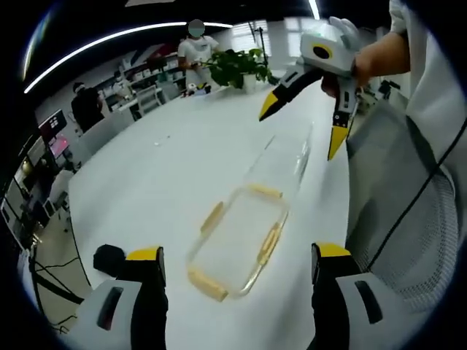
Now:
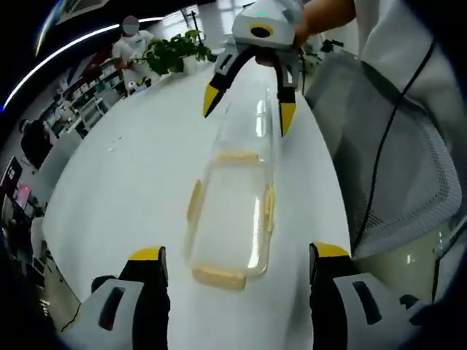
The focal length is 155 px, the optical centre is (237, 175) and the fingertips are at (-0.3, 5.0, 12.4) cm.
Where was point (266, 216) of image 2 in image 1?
[263, 252]
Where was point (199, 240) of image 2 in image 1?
[203, 251]
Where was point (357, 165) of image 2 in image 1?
[373, 228]
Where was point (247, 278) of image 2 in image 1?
[228, 294]
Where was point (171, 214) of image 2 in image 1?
[190, 221]
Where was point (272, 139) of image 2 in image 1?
[300, 182]
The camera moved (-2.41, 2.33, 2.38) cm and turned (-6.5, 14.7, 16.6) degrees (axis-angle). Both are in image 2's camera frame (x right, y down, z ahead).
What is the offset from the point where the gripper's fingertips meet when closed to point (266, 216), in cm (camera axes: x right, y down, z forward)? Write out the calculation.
In image 1: (263, 252)
Lens distortion: too large to triangulate
Depth by eye ≈ 17.2 cm
Right of the camera ≈ 3.4 cm
Down from the camera ≈ 4.7 cm
Offset = (right, down, depth) − fingertips = (3.4, 4.7, 17.2) − (-0.3, 5.0, 12.4) = (3.7, -0.3, 4.8) cm
If I closed now, would that point be between the fingertips? no
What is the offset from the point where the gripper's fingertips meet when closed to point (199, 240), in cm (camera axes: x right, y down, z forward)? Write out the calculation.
In image 1: (203, 251)
Lens distortion: too large to triangulate
Depth by eye ≈ 19.1 cm
Right of the camera ≈ -5.1 cm
Down from the camera ≈ 8.8 cm
Offset = (right, down, depth) − fingertips = (-5.1, 8.8, 19.1) − (-0.3, 5.0, 12.4) = (-4.8, 3.8, 6.7) cm
If I closed now, would that point be between the fingertips? no
